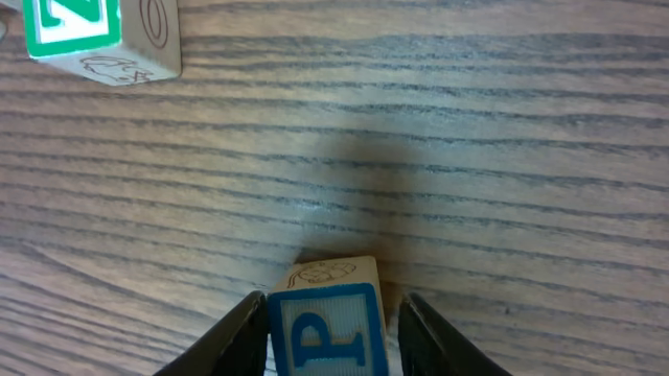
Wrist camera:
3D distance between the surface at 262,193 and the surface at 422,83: 6.6 cm.
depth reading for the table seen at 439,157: 11.2 cm.
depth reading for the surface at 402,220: 11.4 cm.
